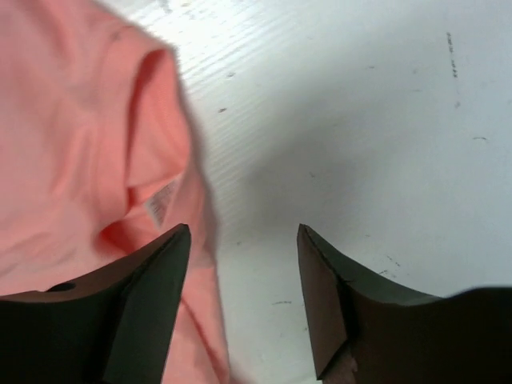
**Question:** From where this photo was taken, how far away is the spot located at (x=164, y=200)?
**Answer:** Looks like 22.3 centimeters.

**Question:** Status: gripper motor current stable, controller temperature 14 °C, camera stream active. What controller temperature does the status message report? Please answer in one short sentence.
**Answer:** The reported controller temperature is 14 °C.

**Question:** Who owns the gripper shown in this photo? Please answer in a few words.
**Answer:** The photo cannot show that.

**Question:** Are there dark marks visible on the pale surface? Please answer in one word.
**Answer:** Yes

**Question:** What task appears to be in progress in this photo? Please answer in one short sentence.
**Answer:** The gripper appears to be approaching a pink cloth, possibly to grasp or fold it.

